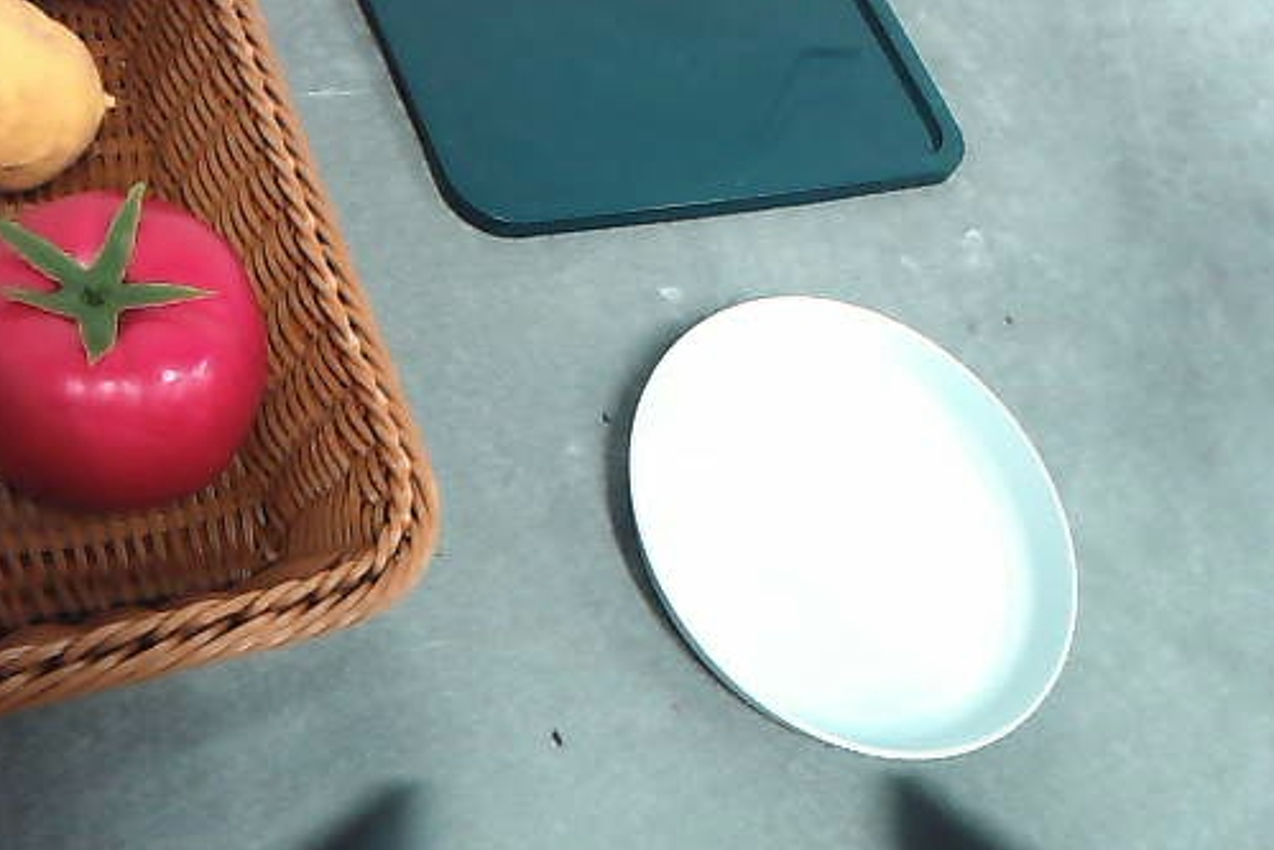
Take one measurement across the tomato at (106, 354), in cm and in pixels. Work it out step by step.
Physical span ≈ 8.0 cm
Edge pixels: (56, 203), (157, 506)
Span in the image = sqrt((157 - 56)^2 + (506 - 203)^2) = 319 px
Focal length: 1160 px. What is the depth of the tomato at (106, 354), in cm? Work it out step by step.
Distance from the camera = focal length * physical span / span in the image = 1160 * 8.0 / 319 = 29.1 cm
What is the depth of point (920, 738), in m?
0.41
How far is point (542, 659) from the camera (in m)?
0.37
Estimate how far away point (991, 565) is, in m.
0.46
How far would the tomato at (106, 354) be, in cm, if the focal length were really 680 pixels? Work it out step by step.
Distance from the camera = focal length * physical span / span in the image = 680 * 8.0 / 319 = 17.1 cm
